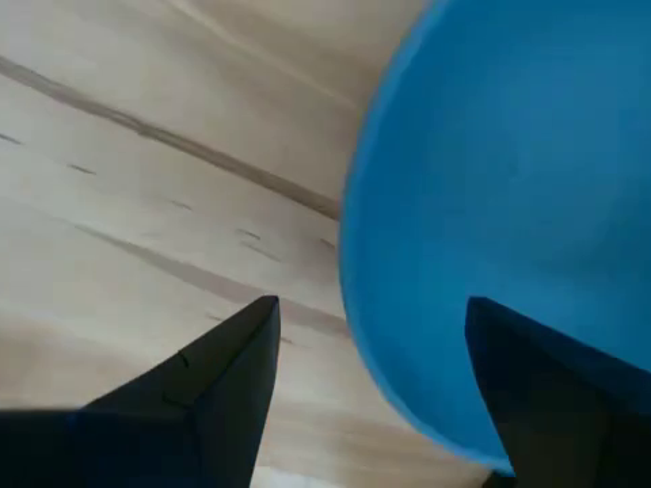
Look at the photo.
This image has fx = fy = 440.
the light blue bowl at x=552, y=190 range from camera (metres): 0.172
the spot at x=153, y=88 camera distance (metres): 0.146
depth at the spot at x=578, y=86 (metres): 0.157
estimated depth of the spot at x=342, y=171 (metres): 0.163
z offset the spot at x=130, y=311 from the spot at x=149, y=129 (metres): 0.023
